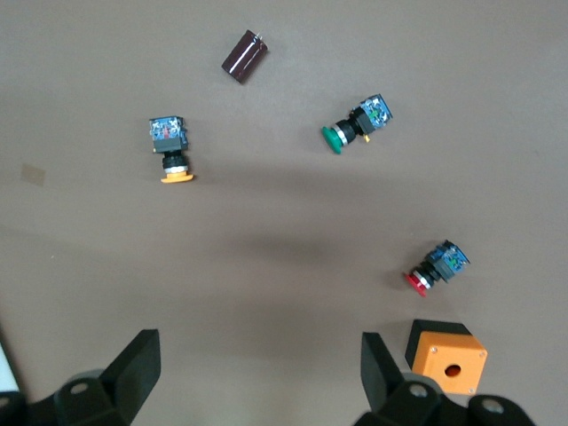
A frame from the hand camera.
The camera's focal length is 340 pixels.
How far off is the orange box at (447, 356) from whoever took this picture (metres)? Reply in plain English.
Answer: It's about 0.447 metres away.
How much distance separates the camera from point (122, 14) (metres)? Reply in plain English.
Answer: It's 0.398 metres away.
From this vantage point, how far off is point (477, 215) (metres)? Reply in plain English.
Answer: 0.460 metres from the camera.
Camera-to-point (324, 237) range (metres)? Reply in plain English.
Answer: Around 0.470 metres.
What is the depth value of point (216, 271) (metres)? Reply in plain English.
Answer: Close to 0.486 metres.
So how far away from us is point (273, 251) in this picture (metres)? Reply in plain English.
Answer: Close to 0.477 metres.
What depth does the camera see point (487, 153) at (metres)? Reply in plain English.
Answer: About 0.438 metres.
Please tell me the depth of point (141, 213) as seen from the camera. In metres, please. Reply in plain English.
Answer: Roughly 0.464 metres.
